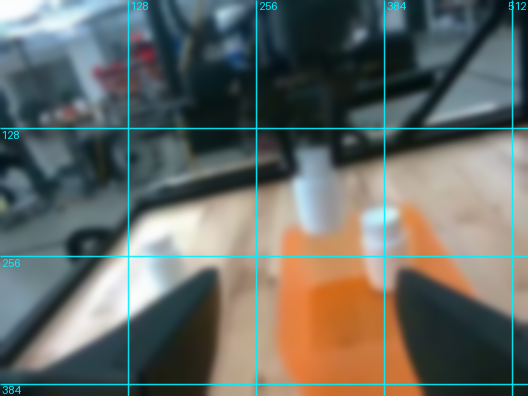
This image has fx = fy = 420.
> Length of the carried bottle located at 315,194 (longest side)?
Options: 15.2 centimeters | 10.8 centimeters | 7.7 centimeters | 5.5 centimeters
7.7 centimeters
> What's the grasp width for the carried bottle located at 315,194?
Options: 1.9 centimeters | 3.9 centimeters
3.9 centimeters
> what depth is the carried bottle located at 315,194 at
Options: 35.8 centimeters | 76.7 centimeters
35.8 centimeters
